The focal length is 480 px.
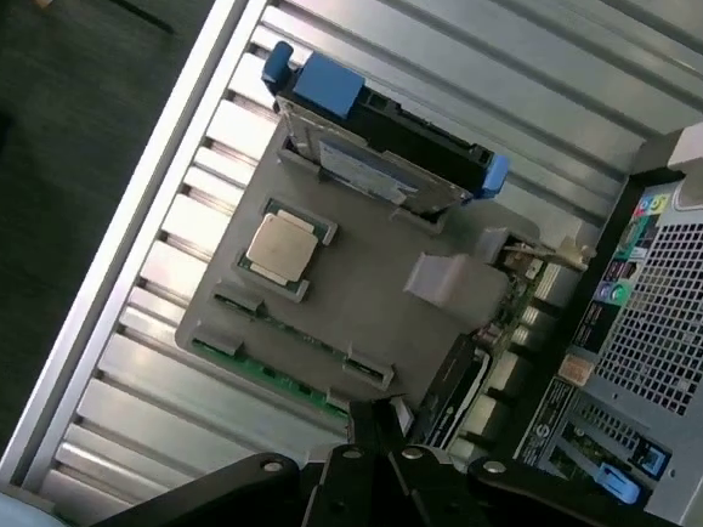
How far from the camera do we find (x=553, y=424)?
36.2cm

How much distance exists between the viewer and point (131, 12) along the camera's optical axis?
1.161 meters

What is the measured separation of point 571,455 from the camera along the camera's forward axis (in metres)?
0.331

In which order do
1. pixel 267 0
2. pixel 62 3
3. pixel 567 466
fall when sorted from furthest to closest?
1. pixel 62 3
2. pixel 267 0
3. pixel 567 466

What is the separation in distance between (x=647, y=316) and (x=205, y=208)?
315 mm

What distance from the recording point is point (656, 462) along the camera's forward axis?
0.775ft

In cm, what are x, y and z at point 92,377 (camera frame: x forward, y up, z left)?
(37.1, -8.9, 20.3)

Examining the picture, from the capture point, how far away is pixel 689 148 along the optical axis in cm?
30.5

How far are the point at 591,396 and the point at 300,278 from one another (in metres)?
0.216

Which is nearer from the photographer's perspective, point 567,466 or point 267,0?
point 567,466

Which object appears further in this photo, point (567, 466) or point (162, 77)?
point (162, 77)

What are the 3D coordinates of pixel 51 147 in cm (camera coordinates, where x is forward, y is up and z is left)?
(119.3, 29.2, 75.5)

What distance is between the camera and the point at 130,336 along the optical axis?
1.226 ft

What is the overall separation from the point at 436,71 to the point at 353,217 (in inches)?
5.18

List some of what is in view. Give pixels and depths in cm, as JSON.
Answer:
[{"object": "ram", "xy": [273, 380], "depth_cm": 34.5}]

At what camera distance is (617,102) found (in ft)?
1.231

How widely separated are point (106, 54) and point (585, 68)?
47.46 inches

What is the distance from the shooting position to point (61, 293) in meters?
1.202
